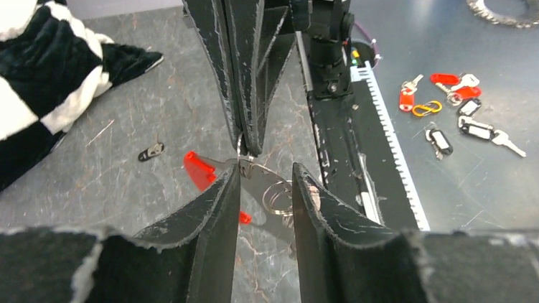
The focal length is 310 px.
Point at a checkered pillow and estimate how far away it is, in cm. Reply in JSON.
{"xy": [41, 65], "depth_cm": 49.3}
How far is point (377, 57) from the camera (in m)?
0.609
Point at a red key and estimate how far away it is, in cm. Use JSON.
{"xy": [448, 80], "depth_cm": 55.7}
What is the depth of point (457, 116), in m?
0.515
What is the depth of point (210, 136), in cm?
54.6
